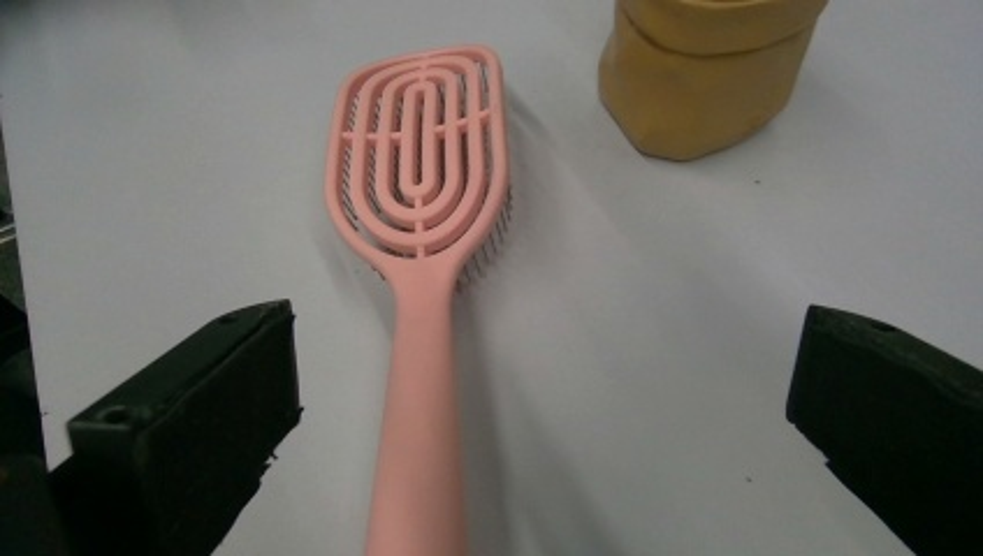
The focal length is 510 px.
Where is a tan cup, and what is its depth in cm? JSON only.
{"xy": [701, 59], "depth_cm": 18.2}
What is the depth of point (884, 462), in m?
0.072
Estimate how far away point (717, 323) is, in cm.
19.5
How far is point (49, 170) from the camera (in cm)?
25.4
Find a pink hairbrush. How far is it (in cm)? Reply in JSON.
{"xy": [418, 151], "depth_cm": 20.5}
